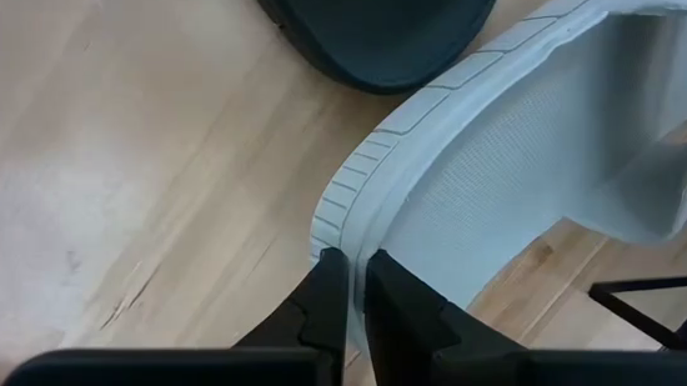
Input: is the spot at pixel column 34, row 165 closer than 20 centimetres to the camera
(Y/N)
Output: Y
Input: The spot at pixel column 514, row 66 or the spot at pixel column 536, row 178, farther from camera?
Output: The spot at pixel column 536, row 178
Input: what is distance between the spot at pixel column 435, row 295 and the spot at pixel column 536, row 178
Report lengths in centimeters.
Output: About 13.1 centimetres
